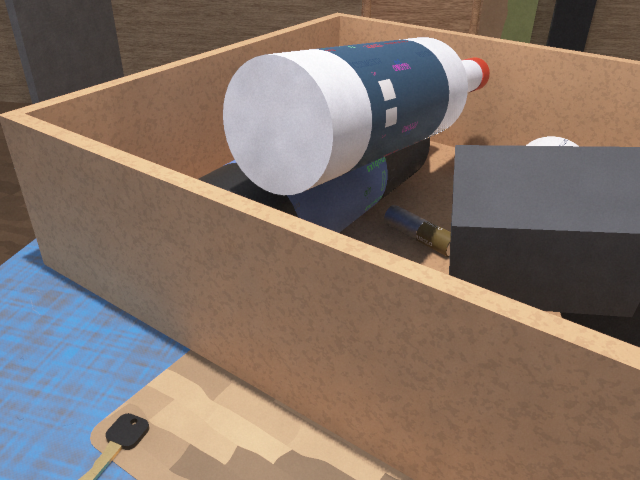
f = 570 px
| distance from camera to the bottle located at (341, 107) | 0.30 m |
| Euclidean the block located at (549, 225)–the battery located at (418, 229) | 0.21 m |
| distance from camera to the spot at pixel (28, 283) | 0.42 m |
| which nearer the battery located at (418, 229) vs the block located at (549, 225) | the block |
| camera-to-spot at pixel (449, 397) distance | 0.25 m |
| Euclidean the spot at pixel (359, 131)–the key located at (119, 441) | 0.21 m |
